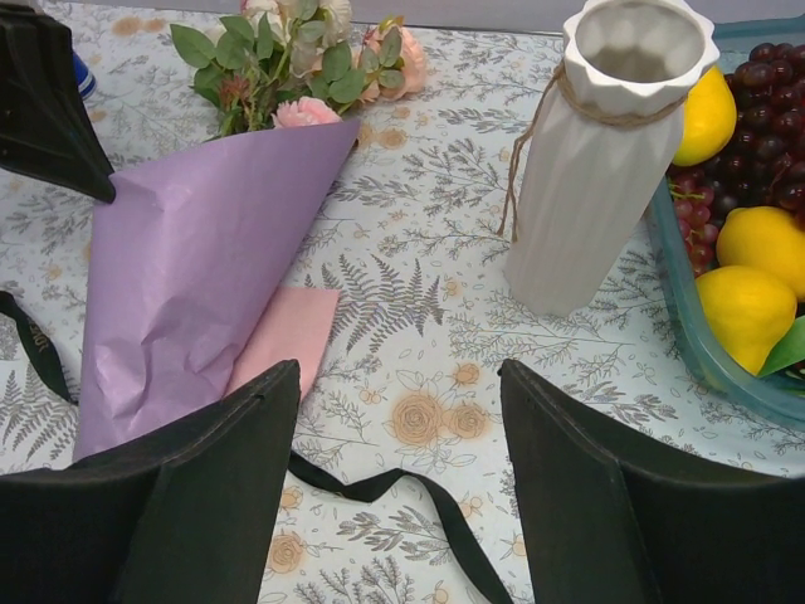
<question>Is the thin brown twine at (630, 120) within 0.3m of the gripper's fingertips by straight-line distance?</question>
<answer>yes</answer>
<question>Looking at this image, would you say the vase at (635, 53) sits to the right of the gripper?</question>
<answer>yes</answer>
<question>Would the gripper's fingertips stop short of the vase at (635, 53) on a forward move of 0.4m?</question>
<answer>no</answer>
